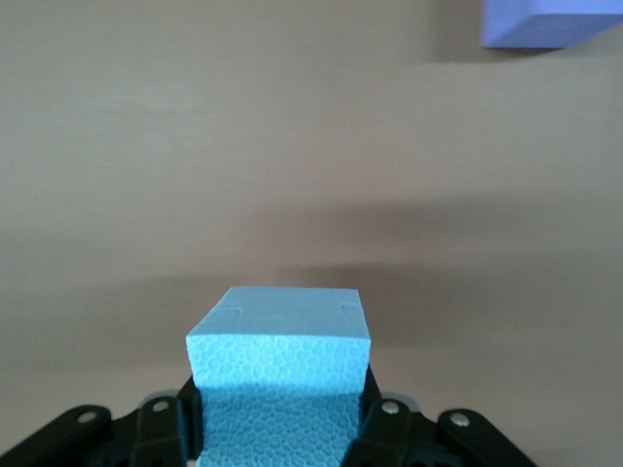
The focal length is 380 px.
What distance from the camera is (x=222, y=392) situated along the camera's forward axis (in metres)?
0.123

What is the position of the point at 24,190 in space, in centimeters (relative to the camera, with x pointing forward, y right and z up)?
(26.5, -20.6, 3.2)

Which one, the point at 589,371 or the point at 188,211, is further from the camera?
the point at 589,371

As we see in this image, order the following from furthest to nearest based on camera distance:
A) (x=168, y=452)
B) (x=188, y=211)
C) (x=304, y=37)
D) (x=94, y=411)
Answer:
(x=188, y=211) → (x=304, y=37) → (x=94, y=411) → (x=168, y=452)

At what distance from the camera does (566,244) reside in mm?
283

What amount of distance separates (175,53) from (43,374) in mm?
264

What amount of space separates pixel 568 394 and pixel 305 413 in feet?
0.956

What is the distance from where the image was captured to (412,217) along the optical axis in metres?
0.276

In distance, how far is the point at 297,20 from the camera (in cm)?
24.8

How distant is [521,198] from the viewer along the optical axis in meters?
0.275

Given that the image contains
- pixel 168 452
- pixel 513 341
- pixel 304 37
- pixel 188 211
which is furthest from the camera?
pixel 513 341

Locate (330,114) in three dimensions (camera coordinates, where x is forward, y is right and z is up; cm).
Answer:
(26.1, 1.1, 8.4)

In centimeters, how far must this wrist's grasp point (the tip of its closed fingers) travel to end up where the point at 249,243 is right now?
13.0

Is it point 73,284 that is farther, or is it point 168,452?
point 73,284

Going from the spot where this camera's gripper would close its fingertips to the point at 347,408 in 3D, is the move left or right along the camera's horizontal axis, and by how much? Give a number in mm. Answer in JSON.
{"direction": "right", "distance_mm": 22}

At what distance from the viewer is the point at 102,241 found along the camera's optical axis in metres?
0.274

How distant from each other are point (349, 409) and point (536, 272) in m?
0.230

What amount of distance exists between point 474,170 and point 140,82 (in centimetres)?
24.1

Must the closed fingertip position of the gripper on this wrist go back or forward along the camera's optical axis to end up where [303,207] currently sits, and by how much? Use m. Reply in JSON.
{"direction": "forward", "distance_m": 0.109}

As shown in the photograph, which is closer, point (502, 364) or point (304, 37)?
point (304, 37)

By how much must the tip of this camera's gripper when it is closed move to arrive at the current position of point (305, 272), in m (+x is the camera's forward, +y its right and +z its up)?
(0.119, 0.004, 0.031)

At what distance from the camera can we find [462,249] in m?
0.282

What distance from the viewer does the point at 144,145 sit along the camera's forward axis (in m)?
0.261

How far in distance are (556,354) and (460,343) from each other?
0.262 feet

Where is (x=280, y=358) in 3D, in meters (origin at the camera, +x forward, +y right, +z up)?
(0.120, -0.011, -0.039)

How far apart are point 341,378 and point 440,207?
0.187 meters

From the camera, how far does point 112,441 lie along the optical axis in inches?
4.17
